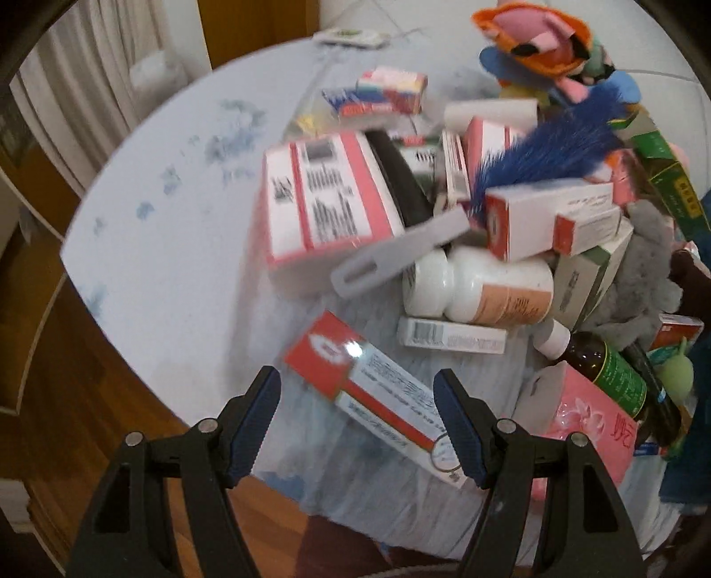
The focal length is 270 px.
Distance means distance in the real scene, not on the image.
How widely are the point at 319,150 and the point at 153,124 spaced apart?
0.398 m

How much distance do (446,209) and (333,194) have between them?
76mm

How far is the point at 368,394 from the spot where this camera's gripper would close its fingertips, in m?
0.042

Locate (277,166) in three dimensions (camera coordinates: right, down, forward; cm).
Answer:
(-5.6, -9.8, 17.8)

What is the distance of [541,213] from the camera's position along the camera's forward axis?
0.130 metres

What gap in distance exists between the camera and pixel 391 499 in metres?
0.143

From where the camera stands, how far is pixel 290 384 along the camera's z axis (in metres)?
0.170

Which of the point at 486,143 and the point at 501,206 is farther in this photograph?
the point at 486,143

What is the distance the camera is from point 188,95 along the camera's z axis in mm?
338

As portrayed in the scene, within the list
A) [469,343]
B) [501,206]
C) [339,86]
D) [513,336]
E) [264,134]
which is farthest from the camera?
[339,86]

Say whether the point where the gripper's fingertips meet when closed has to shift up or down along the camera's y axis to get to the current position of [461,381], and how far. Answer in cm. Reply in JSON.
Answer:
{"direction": "down", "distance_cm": 2.1}

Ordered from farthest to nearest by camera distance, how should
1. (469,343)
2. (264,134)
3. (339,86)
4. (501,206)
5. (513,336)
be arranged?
(339,86) > (264,134) > (513,336) > (469,343) > (501,206)

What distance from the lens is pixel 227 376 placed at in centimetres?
17.0

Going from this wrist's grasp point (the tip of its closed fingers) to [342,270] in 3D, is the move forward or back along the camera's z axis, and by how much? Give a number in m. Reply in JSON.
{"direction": "forward", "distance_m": 0.026}

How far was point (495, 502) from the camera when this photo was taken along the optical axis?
0.143 feet

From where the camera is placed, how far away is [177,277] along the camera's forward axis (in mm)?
197

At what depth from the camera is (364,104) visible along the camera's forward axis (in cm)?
23.4

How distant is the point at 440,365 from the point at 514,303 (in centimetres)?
6.5

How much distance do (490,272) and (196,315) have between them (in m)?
0.208

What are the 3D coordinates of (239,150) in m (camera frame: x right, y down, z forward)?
(-0.129, -0.170, 0.257)

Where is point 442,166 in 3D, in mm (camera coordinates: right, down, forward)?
(71, -107, 192)

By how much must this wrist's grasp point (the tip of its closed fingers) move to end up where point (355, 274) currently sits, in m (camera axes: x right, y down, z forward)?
(0.001, -0.050, 0.026)

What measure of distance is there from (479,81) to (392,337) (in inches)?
22.82

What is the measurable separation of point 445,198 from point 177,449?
0.199 metres

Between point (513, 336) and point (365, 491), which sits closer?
point (365, 491)

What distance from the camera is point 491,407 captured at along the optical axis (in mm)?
167

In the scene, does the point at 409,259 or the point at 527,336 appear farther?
the point at 527,336
